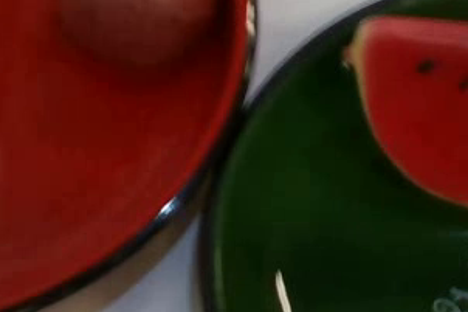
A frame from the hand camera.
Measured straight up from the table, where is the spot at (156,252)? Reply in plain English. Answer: It's 0.0 centimeters up.
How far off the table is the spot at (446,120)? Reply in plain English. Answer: It's 5.5 centimeters up.
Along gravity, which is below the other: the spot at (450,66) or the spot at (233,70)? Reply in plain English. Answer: The spot at (233,70) is lower.
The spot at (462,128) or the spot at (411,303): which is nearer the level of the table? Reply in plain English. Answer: The spot at (411,303) is lower.
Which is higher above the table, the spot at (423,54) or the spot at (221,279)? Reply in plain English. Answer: The spot at (423,54) is higher.
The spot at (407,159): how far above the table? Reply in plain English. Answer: Its height is 3.8 centimeters.
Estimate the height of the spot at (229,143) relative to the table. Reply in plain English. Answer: Its height is 3.1 centimeters.
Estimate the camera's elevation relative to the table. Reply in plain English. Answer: The camera is at 33.1 centimeters.
